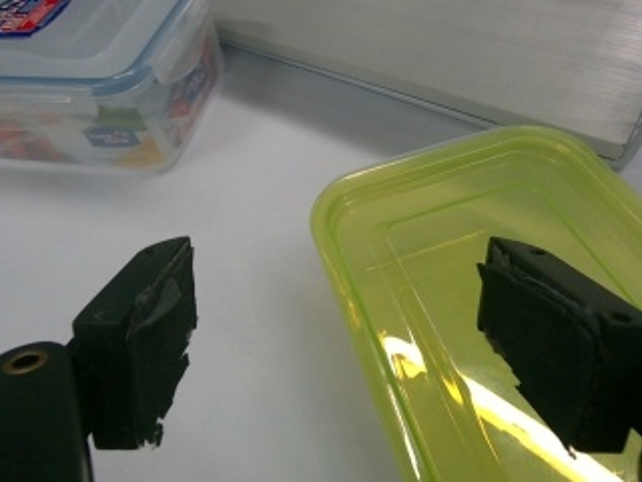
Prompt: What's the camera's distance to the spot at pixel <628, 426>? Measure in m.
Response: 0.074 meters

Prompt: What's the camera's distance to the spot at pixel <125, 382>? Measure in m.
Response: 0.066 meters

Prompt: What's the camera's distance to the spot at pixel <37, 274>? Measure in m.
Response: 0.223 meters

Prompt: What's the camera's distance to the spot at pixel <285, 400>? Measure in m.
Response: 0.177 meters

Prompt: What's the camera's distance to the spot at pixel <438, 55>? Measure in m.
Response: 0.275 meters

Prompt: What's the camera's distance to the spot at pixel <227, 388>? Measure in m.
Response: 0.181 meters

